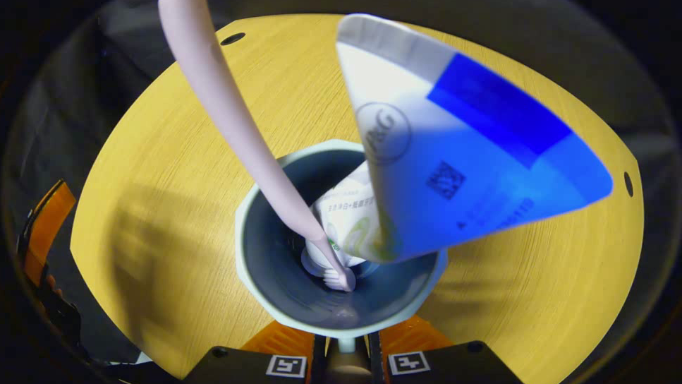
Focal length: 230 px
[request] how far away is point <207, 243> from the camera in this shot
[inches]
[reply] 6.9 inches.
[request] Is it the case that point <461, 45> is closer to the camera than point <152, 218>?
[reply] No.
[request] Along the viewing direction, how far away is point <529, 255> in inches?
[reply] 5.7 inches.
[request] depth from camera for point <226, 224>
[inches]
[reply] 7.1 inches.
[request] Less than 8.8 inches between the lens and point <491, 275>?
[reply] Yes.
[request] Please tell me the depth of point <221, 200> as seen from the camera. [inches]
[reply] 7.4 inches.
[request] how far apart point <221, 200> and point <152, 218>
[inches]
[reply] 4.2 inches.
